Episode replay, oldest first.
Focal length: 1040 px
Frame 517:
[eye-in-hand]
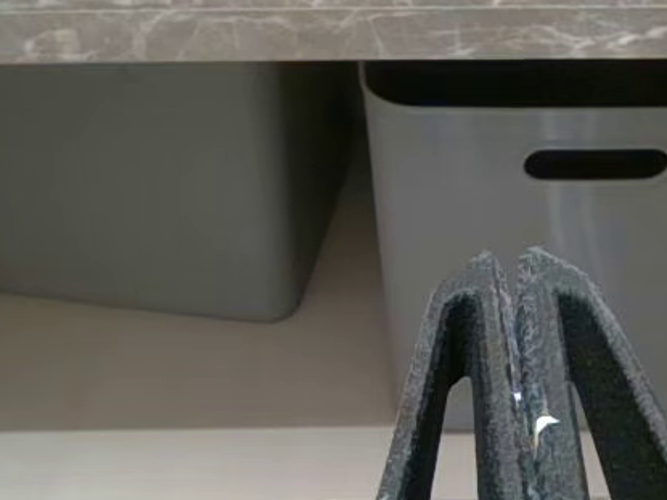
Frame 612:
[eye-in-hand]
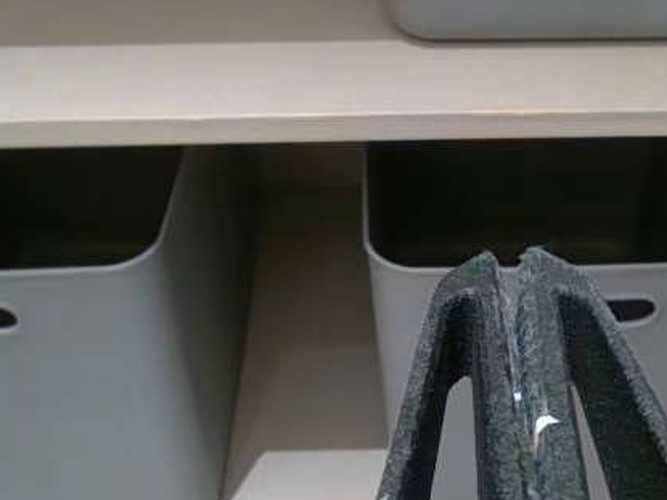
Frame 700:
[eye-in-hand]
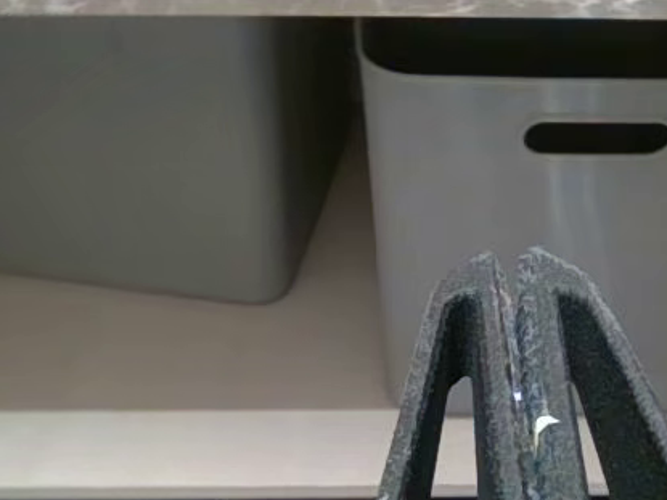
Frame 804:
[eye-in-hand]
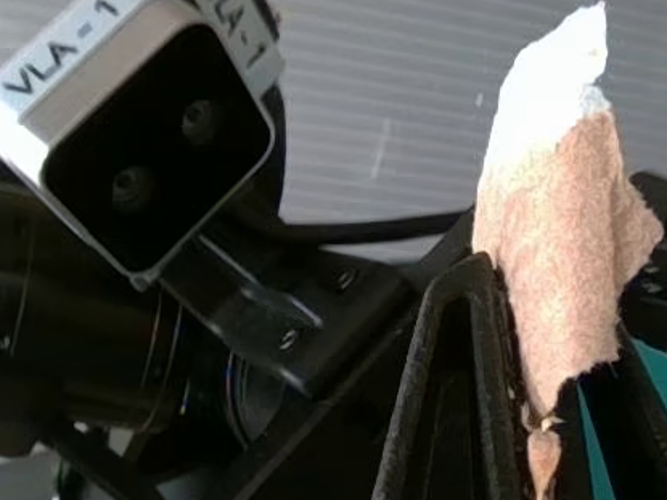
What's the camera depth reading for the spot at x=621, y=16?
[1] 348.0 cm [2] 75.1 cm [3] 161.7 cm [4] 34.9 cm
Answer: 2
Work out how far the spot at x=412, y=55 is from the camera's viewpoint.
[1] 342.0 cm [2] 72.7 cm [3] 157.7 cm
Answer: 2
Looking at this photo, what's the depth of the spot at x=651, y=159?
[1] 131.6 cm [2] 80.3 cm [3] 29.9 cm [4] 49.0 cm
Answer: 2
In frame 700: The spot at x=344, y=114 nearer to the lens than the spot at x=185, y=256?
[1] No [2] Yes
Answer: 1
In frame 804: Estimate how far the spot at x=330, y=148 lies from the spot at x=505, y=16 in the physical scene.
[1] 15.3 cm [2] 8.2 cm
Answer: 1
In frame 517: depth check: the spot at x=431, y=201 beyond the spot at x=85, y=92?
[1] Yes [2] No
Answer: 2
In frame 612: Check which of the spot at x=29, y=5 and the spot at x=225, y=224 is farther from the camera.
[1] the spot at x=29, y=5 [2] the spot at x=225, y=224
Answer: 2
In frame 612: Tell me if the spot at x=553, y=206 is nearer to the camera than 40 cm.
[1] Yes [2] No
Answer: 2
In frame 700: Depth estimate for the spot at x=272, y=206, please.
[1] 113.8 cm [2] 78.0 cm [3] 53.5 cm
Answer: 2
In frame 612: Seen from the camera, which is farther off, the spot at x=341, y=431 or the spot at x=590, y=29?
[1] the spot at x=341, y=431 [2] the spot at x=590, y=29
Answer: 1
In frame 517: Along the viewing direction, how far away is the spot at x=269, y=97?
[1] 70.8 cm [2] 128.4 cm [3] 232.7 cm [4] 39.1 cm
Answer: 1
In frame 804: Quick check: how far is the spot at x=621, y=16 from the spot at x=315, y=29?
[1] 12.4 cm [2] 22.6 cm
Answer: 2
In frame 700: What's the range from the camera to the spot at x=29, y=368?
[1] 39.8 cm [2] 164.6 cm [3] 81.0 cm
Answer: 3
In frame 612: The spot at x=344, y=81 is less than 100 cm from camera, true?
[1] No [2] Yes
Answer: 2
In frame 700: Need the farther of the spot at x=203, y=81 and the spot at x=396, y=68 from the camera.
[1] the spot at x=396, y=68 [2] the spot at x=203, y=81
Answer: 2
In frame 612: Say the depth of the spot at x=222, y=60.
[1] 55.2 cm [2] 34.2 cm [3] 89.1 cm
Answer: 1
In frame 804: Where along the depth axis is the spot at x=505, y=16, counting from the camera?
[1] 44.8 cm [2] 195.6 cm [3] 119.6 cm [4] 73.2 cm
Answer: 4
